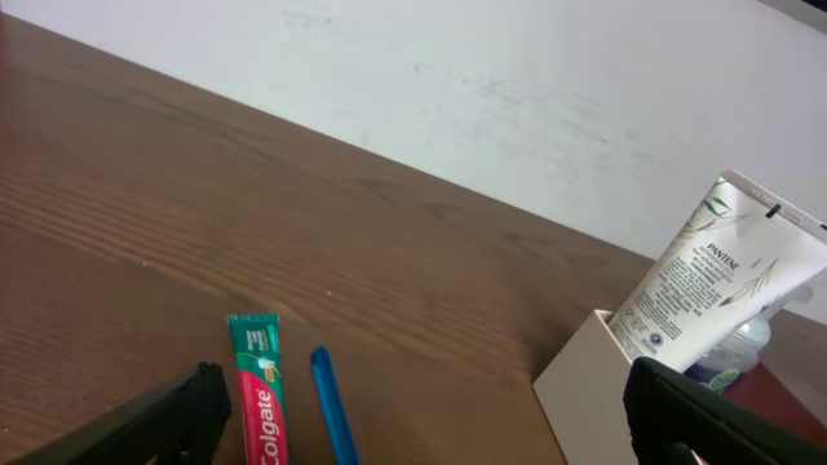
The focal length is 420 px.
how far away is the white Pantene tube at pixel (x=744, y=252) from the camera in this shot
No need to be exact. Say it as you would aloud.
Twenty-five centimetres
What's the approach distance from the fingertips to the Colgate toothpaste tube at pixel (x=253, y=328)? No need to be exact. Say it as you would aloud.
Sixteen centimetres
Left or right of the claw is the white Pantene tube at pixel (x=744, y=252)?
Right
Compute the lateral displacement of the Colgate toothpaste tube at pixel (x=253, y=328) from the center of the fingertips. No need to be exact. Say it as you would aloud.
Eleven centimetres to the left
